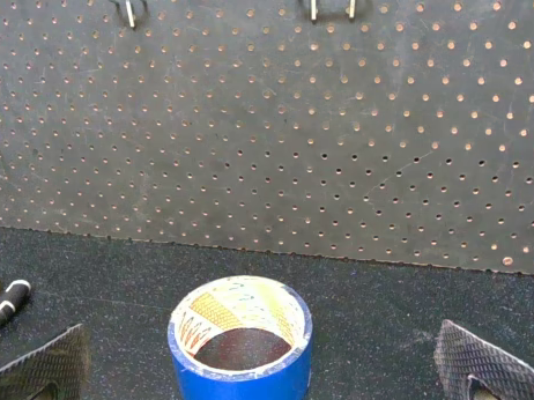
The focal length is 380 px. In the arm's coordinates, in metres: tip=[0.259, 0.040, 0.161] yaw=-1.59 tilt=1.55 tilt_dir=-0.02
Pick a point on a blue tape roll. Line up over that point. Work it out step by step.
Blue tape roll: at (239, 345)
Going straight down, the gripper lands: below the picture
Error right in the picture ~ -0.025 m
Error up in the picture ~ 0.129 m
Picture right, in the arm's axes = (cos(yaw), sin(yaw)) = (cos(-1.59), sin(-1.59)) = (-0.019, -1.000)
Picture up, in the arm's axes = (-sin(yaw), cos(yaw)) = (1.000, -0.019)
Move = error right * picture right + error up * picture up = -0.025 * (-0.019, -1.000) + 0.129 * (1.000, -0.019) = (0.129, 0.023) m
Target = tip + move = (0.259, 0.040) + (0.129, 0.023) = (0.388, 0.063) m
Distance to move = sqrt(0.129**2 + 0.023**2) = 0.131 m
Lined up before moving (within 0.02 m)? 0.131 >= 0.02, so no
